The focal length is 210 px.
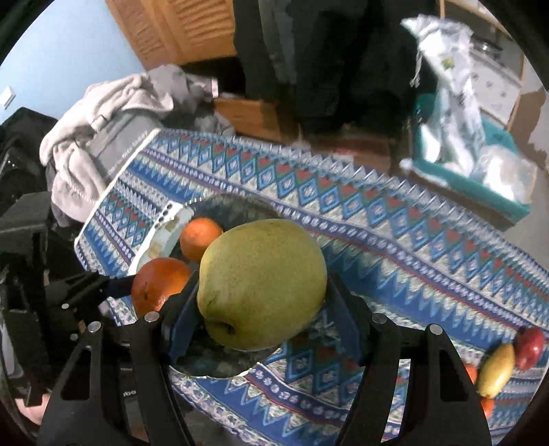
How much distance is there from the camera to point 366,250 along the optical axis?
0.23 metres

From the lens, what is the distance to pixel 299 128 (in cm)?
81.7

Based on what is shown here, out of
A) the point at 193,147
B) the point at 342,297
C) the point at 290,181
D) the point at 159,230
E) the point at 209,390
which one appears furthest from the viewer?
the point at 193,147

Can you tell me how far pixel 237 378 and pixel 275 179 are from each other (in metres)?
0.29

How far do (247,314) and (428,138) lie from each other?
1.689 feet

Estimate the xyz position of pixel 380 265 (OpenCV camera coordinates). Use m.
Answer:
(0.134, 0.051, 0.219)

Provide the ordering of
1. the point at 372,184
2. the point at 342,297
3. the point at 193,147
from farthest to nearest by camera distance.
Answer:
1. the point at 193,147
2. the point at 372,184
3. the point at 342,297

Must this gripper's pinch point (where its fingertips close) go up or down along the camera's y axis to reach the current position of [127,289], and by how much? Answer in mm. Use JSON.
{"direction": "down", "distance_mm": 25}

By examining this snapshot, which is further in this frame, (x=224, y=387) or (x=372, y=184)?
(x=372, y=184)

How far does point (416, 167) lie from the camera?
0.33m

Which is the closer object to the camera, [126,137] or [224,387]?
[224,387]

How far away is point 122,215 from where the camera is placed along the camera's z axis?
1.295 feet

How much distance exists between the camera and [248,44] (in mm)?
402

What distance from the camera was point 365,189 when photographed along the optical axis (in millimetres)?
271

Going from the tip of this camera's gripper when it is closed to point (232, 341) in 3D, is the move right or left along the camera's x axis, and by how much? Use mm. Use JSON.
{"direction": "left", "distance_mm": 18}

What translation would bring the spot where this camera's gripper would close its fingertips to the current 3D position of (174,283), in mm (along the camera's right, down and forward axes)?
(-70, 10, 16)

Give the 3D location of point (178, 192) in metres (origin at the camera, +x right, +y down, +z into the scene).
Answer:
(-0.169, -0.056, 0.386)

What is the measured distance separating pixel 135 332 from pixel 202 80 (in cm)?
97.5

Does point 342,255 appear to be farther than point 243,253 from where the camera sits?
Yes

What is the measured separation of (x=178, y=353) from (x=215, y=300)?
0.03 m

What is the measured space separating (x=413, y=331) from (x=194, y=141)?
0.47m

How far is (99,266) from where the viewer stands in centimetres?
33.5

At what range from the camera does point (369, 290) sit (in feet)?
0.69

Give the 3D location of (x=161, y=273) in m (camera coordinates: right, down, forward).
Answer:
(-0.080, 0.040, 0.146)

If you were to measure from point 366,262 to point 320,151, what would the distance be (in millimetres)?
559

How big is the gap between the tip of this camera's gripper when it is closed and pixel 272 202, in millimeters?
202

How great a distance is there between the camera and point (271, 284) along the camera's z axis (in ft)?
0.30
